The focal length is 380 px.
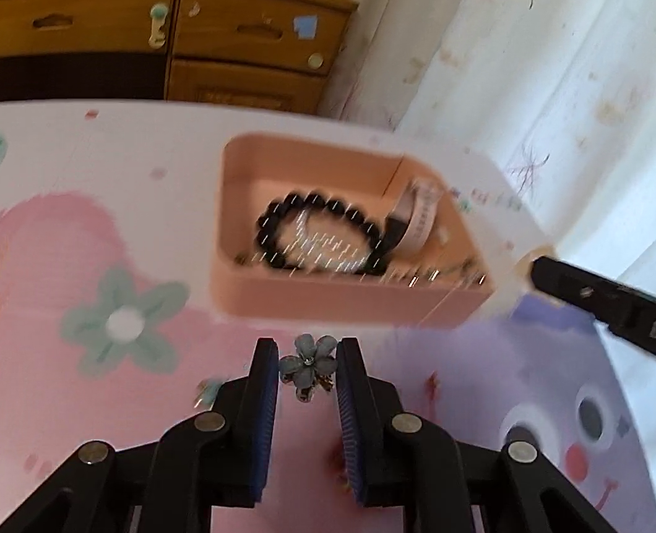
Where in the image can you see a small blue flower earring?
(309, 363)

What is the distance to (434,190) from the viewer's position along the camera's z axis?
0.874ft

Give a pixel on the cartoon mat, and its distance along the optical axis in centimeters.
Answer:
[12,269], 17.7 centimeters

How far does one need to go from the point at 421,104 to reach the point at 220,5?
0.417 metres

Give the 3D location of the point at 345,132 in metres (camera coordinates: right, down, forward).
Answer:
(0.020, -0.144, 0.393)

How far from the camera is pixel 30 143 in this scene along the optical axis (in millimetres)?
239

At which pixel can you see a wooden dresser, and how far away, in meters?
(105, 26), 0.513 meters

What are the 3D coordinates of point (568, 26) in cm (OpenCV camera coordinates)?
(31.4, -29.8, 34.0)

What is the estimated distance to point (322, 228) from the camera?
0.282 meters

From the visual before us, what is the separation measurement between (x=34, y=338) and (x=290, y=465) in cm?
15.5

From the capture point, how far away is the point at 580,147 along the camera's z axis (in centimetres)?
34.2

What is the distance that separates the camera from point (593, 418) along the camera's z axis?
26.0cm

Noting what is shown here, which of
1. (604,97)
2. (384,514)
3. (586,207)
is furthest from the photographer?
(586,207)

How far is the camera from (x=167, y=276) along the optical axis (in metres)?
0.218

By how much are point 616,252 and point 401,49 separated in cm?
46.6

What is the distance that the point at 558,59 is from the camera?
363 mm

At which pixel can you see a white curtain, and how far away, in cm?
(581, 52), 31.9 cm

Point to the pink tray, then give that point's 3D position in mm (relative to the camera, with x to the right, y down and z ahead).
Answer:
[241, 297], at (-46, 17, 200)

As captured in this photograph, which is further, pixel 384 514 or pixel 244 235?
pixel 244 235

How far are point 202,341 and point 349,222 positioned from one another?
13.6cm

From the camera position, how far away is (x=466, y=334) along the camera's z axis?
0.883 ft

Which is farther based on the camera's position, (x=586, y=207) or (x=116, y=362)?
(x=586, y=207)
